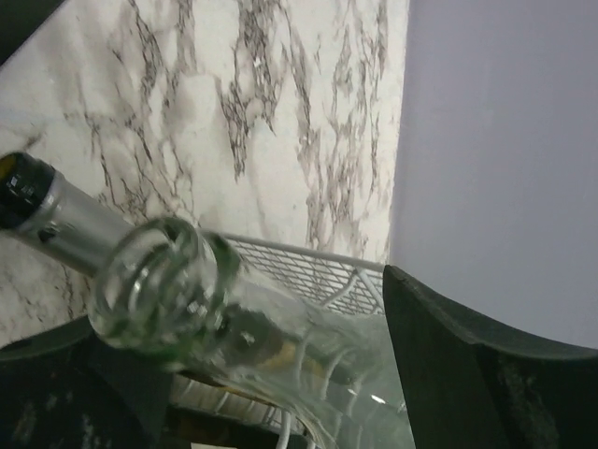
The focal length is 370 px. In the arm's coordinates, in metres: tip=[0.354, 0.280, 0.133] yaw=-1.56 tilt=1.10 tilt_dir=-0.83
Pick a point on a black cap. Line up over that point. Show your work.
Black cap: pixel (25, 177)
Where the gripper would land: (126, 237)
Offset right in the picture ≈ -0.064 m
Offset up in the picture ≈ 0.043 m
Picture right, in the arm's axes = (cos(yaw), sin(yaw)) = (cos(-1.56), sin(-1.56)) = (0.011, -1.000)
Picture up, in the arm's axes = (-sin(yaw), cos(yaw)) = (1.000, 0.011)
Move = offset right · picture right + offset up · picture up = -0.064 · (0.011, -1.000) + 0.043 · (1.000, 0.011) = (0.042, 0.064) m
New position = tip + move = (0.354, 0.280) + (0.042, 0.064) = (0.396, 0.344) m
Length of the move = √(0.042² + 0.064²) = 0.077 m
Lined up already (within 0.02 m)? 0.077 ≥ 0.02, so no
